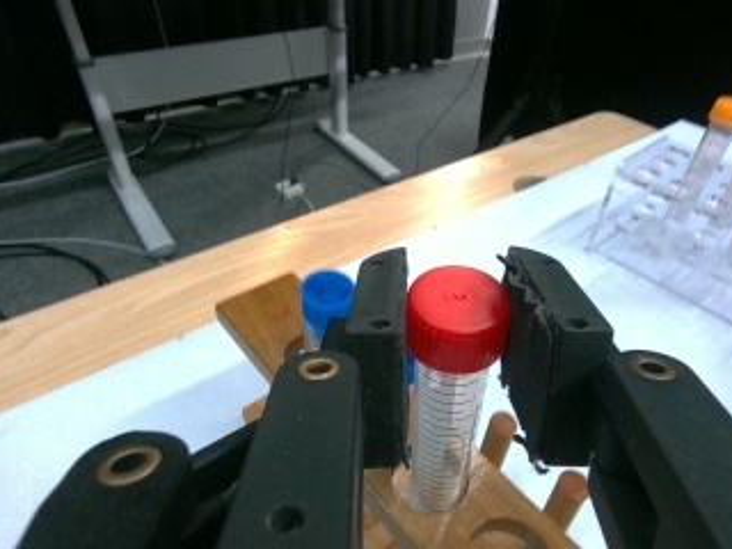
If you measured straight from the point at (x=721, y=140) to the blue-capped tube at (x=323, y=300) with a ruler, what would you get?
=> 29.1cm
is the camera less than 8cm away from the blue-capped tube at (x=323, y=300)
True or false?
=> false
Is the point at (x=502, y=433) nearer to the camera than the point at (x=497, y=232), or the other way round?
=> the point at (x=502, y=433)
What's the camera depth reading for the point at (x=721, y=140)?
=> 29.3cm
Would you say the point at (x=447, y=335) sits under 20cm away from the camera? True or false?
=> true
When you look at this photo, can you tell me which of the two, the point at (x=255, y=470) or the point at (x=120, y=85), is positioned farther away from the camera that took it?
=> the point at (x=120, y=85)
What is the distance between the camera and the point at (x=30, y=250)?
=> 138.0cm
